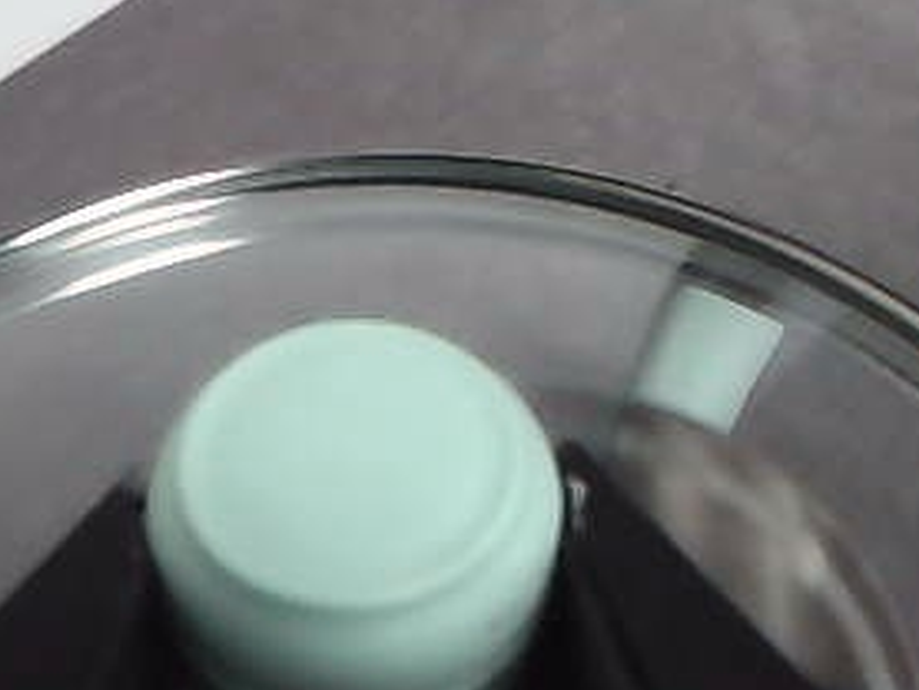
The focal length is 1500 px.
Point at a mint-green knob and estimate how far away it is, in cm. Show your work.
Position in the image: (356, 482)
Edges: (168, 588), (552, 460)
Size in pixels = √((552 − 168)² + (588 − 460)²) = 405 px
Real size ≈ 2.9 cm
Distance = focal length × real size ÷ size in pixels = 1500 × 2.9 ÷ 405 = 10.7 cm
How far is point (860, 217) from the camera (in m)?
0.61
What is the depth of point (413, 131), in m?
0.66
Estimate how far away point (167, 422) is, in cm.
17.8
